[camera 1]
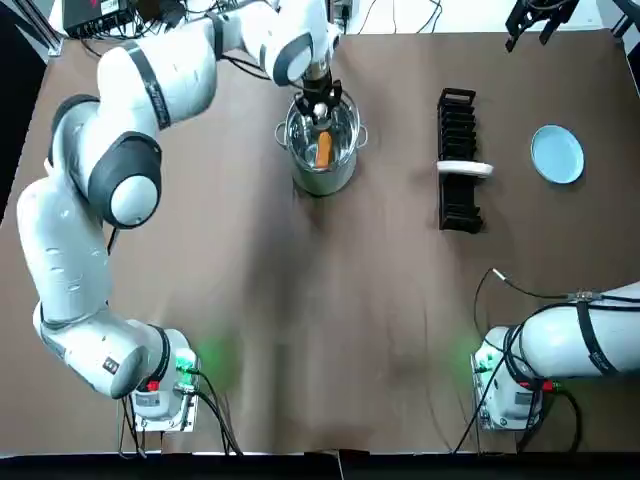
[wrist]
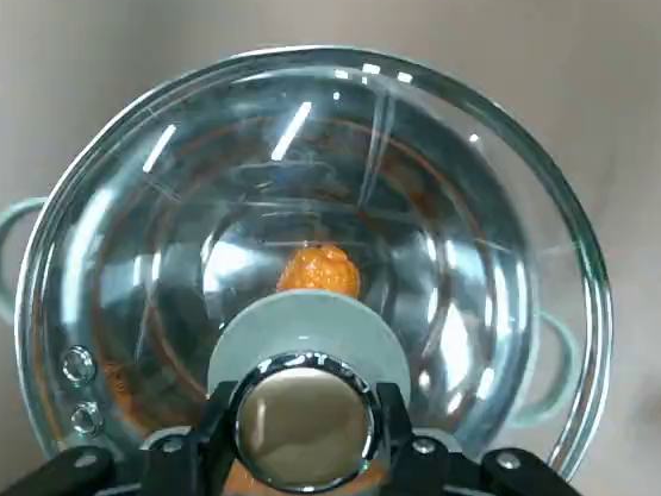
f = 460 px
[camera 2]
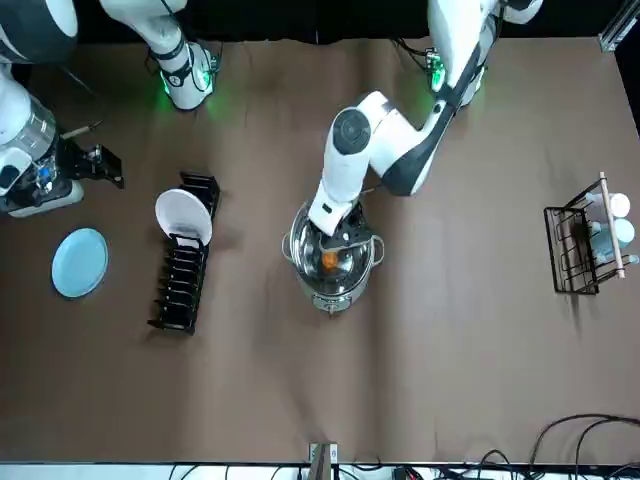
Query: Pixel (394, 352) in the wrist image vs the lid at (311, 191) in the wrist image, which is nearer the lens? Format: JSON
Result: {"estimate": "pixel (394, 352) in the wrist image"}
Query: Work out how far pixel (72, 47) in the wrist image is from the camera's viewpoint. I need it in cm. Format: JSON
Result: {"estimate_cm": 32.4}
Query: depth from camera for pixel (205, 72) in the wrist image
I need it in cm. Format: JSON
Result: {"estimate_cm": 18.4}
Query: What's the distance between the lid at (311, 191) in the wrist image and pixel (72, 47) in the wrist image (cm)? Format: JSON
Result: {"estimate_cm": 21.9}
